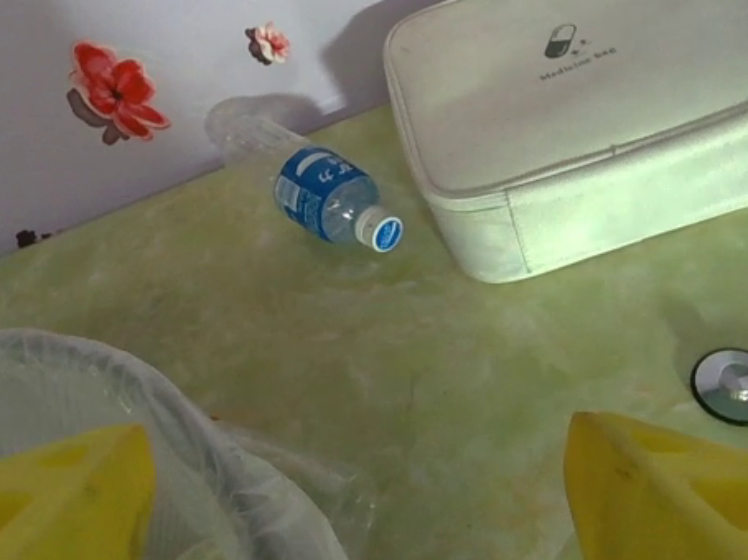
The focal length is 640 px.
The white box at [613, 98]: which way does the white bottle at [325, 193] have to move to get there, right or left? right
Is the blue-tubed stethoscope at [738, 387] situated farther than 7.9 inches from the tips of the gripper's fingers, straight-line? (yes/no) yes
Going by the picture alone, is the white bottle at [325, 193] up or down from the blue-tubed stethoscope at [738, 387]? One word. up
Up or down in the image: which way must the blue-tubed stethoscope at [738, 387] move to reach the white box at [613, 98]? up
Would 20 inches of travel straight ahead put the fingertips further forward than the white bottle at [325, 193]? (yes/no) yes
